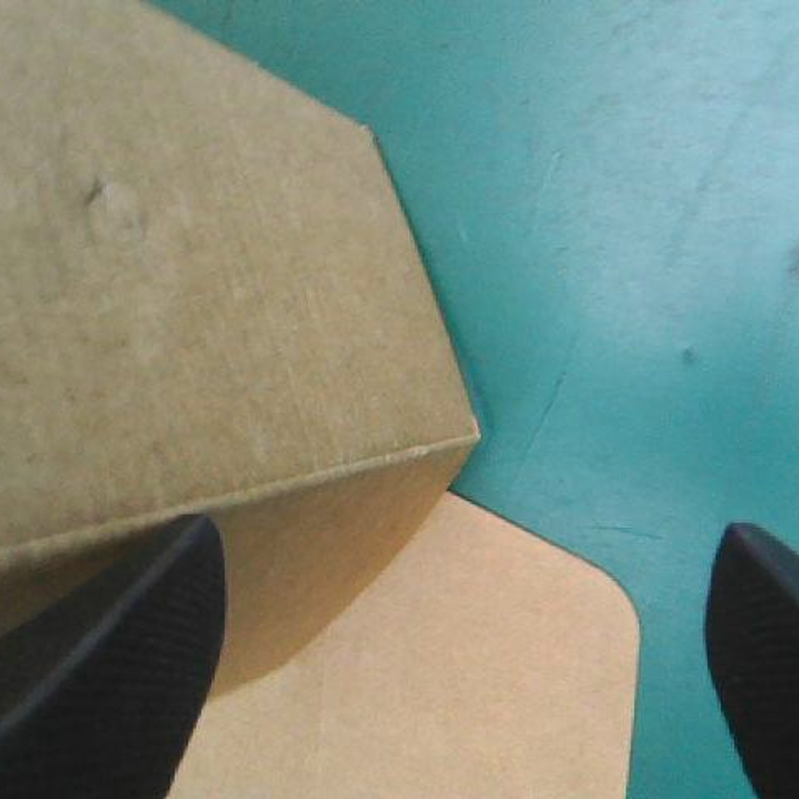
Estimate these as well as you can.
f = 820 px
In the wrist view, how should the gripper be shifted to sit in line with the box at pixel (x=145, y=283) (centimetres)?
left: 5.2 centimeters, up: 3.7 centimeters
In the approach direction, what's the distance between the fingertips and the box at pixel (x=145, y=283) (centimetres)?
about 2.8 centimeters
